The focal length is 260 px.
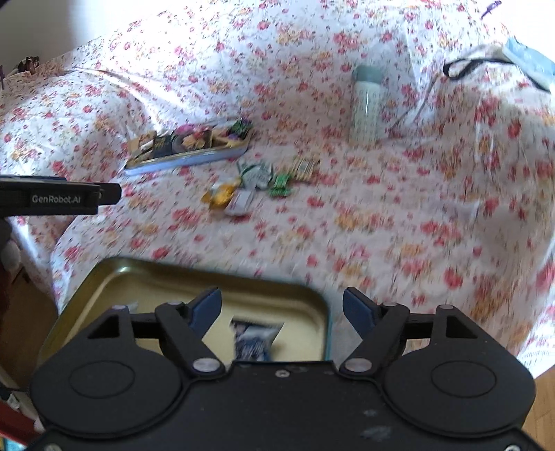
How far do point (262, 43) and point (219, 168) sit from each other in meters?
0.293

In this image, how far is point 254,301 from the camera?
27.0 cm

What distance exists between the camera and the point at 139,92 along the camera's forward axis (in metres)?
0.553

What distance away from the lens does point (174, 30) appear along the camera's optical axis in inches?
17.34

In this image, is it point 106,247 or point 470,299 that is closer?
point 470,299

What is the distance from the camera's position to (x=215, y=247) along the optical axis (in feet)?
1.039

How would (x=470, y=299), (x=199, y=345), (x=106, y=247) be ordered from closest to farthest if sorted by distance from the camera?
(x=199, y=345)
(x=470, y=299)
(x=106, y=247)

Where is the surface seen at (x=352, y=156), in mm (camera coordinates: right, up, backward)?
(133, 138, -479)

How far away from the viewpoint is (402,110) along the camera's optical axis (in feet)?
1.640

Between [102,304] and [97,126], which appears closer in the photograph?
[102,304]

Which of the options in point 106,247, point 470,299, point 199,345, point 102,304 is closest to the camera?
point 199,345

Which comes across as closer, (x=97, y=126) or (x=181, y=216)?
(x=181, y=216)

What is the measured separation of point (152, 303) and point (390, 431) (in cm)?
29.6

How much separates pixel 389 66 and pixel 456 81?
177 millimetres

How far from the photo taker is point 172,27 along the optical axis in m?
0.438

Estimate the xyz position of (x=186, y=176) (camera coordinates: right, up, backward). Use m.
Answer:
(-0.191, 0.101, -0.474)

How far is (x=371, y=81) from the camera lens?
1.558 feet

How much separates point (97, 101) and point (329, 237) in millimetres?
628

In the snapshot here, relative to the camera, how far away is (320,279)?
26.8cm

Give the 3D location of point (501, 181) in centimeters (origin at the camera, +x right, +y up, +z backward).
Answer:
(26.6, 5.6, -22.9)

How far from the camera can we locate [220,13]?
0.420 metres

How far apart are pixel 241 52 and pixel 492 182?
1.767 ft

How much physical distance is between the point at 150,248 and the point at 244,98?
0.452 m
